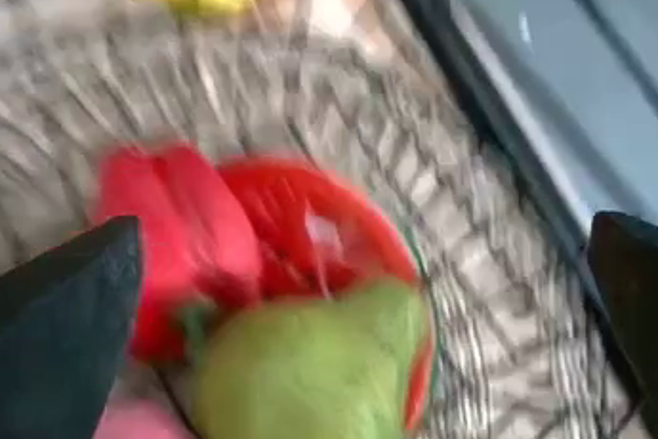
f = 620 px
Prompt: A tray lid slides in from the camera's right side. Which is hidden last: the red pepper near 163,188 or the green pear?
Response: The red pepper.

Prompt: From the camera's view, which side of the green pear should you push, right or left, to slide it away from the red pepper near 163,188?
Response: Left.

